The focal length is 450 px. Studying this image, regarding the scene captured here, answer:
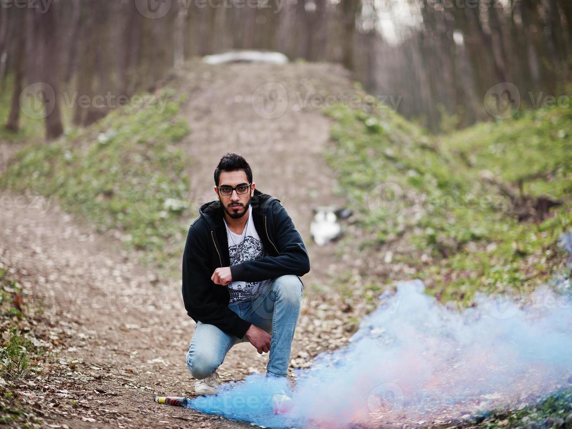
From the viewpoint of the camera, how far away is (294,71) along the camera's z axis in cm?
1340

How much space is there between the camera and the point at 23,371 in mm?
3173

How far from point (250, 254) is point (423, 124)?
66.3 ft

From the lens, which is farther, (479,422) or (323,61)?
(323,61)

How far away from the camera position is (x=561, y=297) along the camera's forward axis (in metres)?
3.97

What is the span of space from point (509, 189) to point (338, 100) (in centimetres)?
479

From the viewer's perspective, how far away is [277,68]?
1378cm

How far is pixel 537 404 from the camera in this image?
2.61 metres

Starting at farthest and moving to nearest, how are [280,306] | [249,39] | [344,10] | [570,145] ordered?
[249,39] → [344,10] → [570,145] → [280,306]

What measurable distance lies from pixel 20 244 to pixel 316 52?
565 inches

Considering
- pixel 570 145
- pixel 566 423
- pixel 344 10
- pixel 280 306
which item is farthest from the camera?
pixel 344 10

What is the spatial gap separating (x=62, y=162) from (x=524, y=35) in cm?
1315

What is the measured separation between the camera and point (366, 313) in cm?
511

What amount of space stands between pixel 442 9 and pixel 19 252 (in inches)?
655

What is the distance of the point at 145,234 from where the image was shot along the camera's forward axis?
24.6ft

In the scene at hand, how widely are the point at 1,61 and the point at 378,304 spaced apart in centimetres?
1554

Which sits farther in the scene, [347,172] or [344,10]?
[344,10]

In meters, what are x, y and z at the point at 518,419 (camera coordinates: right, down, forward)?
(1.35, 1.19, 2.55)

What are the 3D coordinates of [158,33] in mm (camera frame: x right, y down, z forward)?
(-3864, -5512, 13704)

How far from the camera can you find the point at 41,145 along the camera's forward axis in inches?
452

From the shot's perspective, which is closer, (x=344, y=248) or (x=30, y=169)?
(x=344, y=248)

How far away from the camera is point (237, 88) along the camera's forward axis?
12182mm

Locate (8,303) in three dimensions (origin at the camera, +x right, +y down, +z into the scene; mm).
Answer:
(-2570, 825, 4219)
